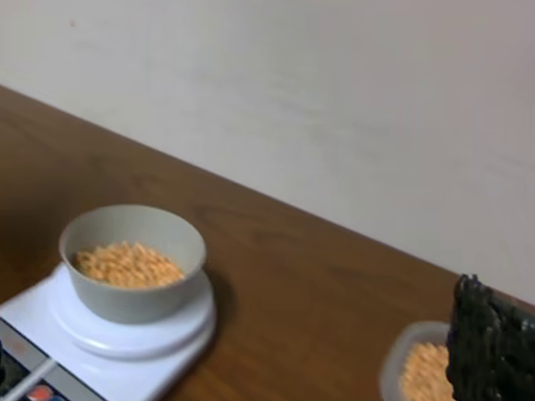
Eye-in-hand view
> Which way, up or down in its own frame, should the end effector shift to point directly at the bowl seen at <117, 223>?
Down.
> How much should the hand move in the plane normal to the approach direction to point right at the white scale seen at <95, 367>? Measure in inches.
Left by 3.5 inches / down by 8.0 inches.
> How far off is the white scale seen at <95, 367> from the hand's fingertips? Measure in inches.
About 11.2 inches.
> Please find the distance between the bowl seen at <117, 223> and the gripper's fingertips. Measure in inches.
About 13.7 inches.
